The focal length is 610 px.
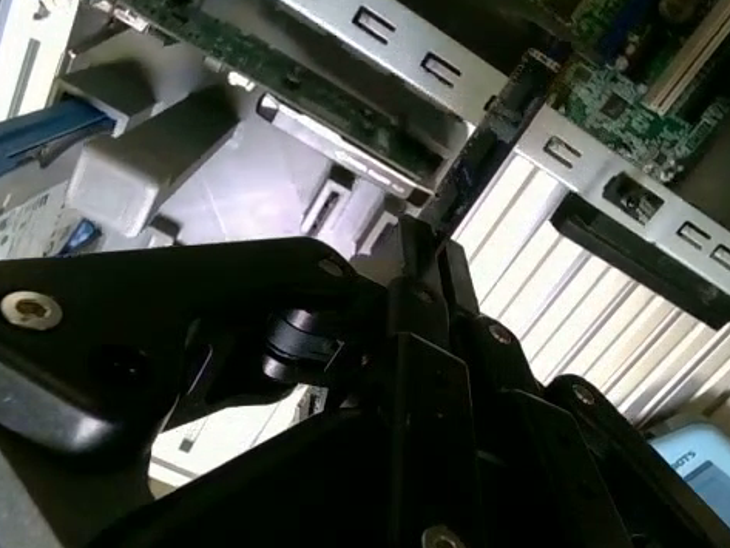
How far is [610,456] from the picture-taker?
0.101 meters

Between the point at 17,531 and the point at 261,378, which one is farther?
the point at 261,378

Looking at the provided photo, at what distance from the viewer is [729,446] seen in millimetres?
400

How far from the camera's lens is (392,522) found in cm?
6.3

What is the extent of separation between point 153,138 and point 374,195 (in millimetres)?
137

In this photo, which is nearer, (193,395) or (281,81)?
(193,395)

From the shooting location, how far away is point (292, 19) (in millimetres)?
326

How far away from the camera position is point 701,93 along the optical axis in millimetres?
317

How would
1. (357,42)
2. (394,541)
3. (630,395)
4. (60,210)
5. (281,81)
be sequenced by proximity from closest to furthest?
(394,541) < (357,42) < (281,81) < (60,210) < (630,395)

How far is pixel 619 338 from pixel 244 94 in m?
0.284

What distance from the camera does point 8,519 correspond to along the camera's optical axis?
0.068 meters

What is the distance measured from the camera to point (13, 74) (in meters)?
0.350

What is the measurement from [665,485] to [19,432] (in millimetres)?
93

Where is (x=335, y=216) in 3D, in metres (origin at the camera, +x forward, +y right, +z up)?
(0.363, -0.017, 0.034)

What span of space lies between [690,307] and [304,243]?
19.2cm

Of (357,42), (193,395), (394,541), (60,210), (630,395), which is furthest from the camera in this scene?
(630,395)

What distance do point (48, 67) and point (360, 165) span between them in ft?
0.646

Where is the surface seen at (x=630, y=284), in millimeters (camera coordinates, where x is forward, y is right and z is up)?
(384, 171, -7)

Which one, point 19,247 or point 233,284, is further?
point 19,247

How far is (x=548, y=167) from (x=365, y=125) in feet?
0.435

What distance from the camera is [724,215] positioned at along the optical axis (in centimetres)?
29.2

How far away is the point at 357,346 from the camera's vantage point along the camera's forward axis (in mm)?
109

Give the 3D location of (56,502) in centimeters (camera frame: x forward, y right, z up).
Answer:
(6.5, -3.3, -2.4)
